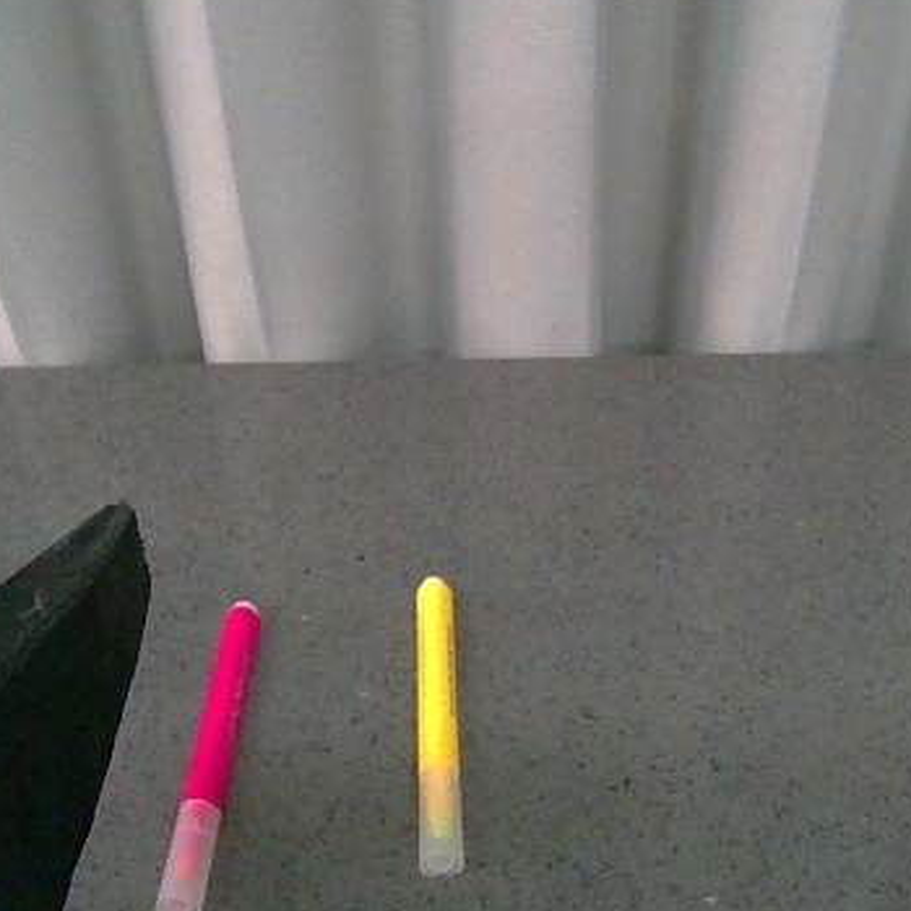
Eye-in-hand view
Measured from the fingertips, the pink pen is 314 mm away.
